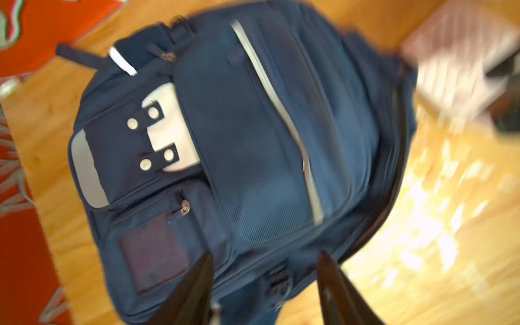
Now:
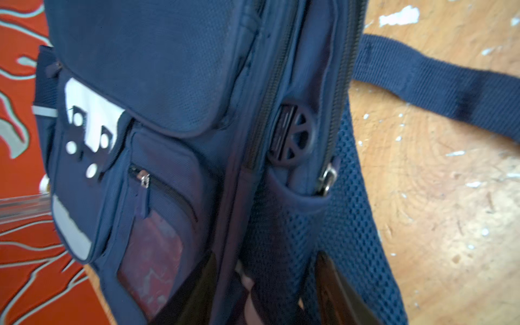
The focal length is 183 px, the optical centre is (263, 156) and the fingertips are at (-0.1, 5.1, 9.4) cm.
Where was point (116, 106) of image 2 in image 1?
[196, 153]
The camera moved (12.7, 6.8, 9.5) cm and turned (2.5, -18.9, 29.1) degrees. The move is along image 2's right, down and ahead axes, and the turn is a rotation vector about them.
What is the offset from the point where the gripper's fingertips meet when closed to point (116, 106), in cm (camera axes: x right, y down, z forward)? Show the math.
Same point in image 1: (196, 153)
Lens distortion: small
Corrected for the turn = (196, 153) rotated by (-2.5, 18.9, -29.1) degrees = (265, 177)
Shift in x = 265 - 116 = 149 px
Pixels from centre = 265 - 263 = 2 px
Depth = (focal length * move right - pixels from centre * move ahead) / shift = (183 * 12.7 - 2 * 9.5) / 149 = (2324.1 - 19) / 149 = 2305.1 / 149 = 15.5 cm
Right of the camera ~ -12.6 cm
Down from the camera ~ -4.0 cm
Offset = (right, down, depth) - fingertips = (-12.6, -4.0, 15.5) - (-0.1, 5.1, 9.4) = (-12.5, -9.1, 6.1) cm
Between the fingers? no
